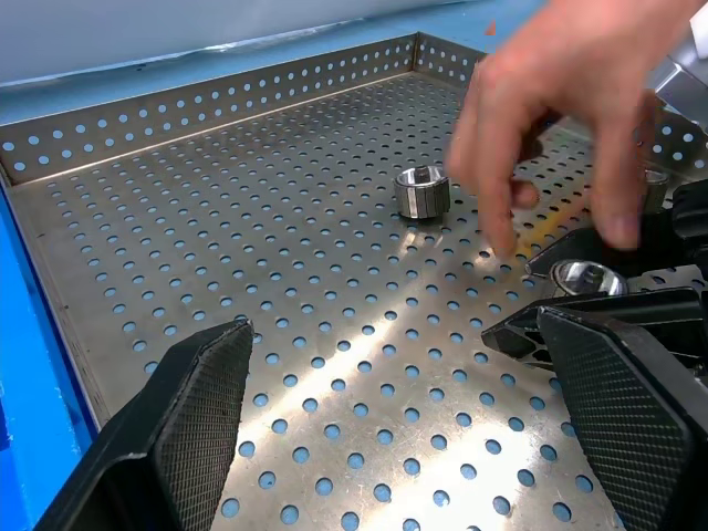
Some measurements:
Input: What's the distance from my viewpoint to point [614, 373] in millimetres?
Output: 77 mm.
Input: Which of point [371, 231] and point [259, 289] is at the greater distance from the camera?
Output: Point [371, 231].
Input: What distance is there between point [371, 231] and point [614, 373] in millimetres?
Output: 241 mm.
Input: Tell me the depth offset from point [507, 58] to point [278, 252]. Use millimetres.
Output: 78 mm.
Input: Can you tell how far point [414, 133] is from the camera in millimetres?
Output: 425 mm.
